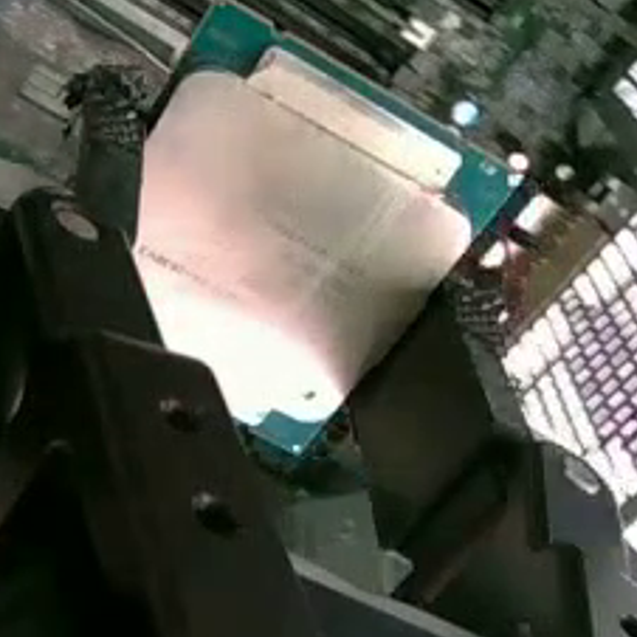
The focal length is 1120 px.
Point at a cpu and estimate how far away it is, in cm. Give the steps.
Location: (311, 235)
Edges: (146, 156), (413, 318)
Apparent size = sqrt((413 - 146)^2 + (318 - 156)^2) = 312 px
True size ≈ 4.2 cm
Distance = focal length * true size / apparent size = 1120 * 4.2 / 312 = 15.1 cm
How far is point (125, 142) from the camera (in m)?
0.135
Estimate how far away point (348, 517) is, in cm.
36.9
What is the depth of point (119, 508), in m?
0.077
